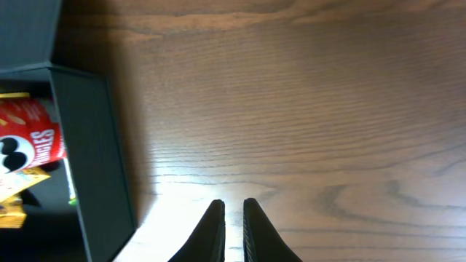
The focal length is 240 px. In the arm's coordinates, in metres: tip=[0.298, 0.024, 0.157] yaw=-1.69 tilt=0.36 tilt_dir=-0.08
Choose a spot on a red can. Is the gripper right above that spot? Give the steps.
Red can: pixel (31, 137)
Where the gripper would land: (233, 150)
Gap right in the image ≈ -0.174 m
Gap up in the image ≈ 0.019 m
Image right, in the arm's axes = (cos(yaw), sin(yaw)) = (cos(-1.69), sin(-1.69)) = (-0.119, -0.993)
Image up, in the arm's axes = (-sin(yaw), cos(yaw)) = (0.993, -0.119)
Move = gap right × image right + gap up × image up = -0.174 × (-0.119, -0.993) + 0.019 × (0.993, -0.119) = (0.040, 0.171) m
Goal = tip + move = (0.298, 0.024) + (0.040, 0.171) = (0.338, 0.195) m
Length of the move = √(0.040² + 0.171²) = 0.176 m
Lined up (within 0.02 m)? 0.176 ≥ 0.02, so no
